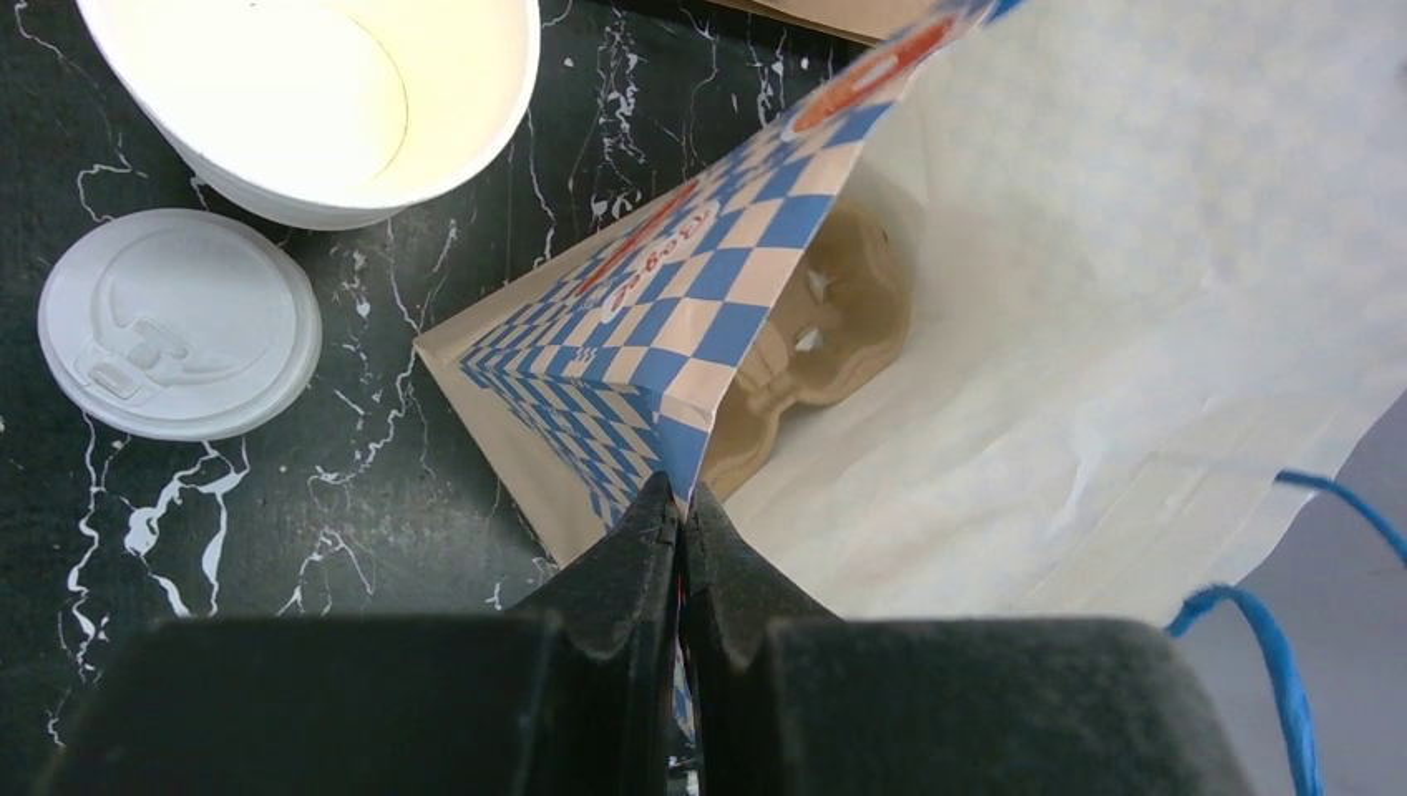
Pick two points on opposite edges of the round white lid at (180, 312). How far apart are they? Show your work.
True span ≈ 8.8 cm
Edge pixels: (180, 209), (180, 440)
Span in pixels = 440 - 209 = 231 px
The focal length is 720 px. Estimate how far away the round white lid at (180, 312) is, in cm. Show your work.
Distance = focal length × true span / span in pixels = 720 × 8.8 / 231 = 27.4 cm
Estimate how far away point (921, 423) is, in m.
0.362
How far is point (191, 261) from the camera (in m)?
0.270
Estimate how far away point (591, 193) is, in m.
0.382
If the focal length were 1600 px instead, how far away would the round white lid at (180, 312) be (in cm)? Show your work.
Distance = focal length × true span / span in pixels = 1600 × 8.8 / 231 = 61.0 cm
